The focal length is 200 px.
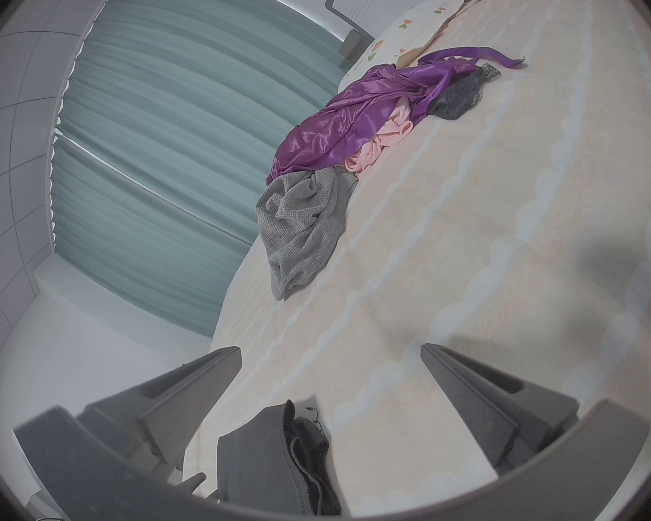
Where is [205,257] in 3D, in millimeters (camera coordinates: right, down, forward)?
(-1120, -17, 1673)

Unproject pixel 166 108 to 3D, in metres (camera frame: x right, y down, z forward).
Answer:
(-1.122, -1.052, 0.919)

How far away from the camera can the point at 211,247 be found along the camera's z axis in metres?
1.626

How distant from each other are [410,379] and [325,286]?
0.510ft

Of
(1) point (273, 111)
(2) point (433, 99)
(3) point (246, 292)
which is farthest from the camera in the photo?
(1) point (273, 111)

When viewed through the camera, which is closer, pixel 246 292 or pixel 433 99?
pixel 433 99

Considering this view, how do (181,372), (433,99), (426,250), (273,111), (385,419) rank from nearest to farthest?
1. (181,372)
2. (385,419)
3. (426,250)
4. (433,99)
5. (273,111)

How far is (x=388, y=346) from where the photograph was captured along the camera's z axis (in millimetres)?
136

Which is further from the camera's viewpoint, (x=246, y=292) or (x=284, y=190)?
(x=246, y=292)

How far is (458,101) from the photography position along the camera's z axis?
155 millimetres

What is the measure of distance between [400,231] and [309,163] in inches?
8.25

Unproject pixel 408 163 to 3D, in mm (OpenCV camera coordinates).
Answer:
(101, -117, 213)

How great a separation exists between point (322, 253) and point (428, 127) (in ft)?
0.721

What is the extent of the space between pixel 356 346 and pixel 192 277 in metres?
2.122

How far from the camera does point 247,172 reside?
4.360 ft

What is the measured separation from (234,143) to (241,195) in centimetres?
39.9

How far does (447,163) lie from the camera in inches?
6.24

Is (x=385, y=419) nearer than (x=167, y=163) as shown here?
Yes

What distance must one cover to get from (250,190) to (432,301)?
1.544 meters

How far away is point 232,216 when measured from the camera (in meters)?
1.498

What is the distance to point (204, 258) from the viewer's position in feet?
5.502

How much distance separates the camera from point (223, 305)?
1293mm

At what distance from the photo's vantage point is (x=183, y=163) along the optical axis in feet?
3.889
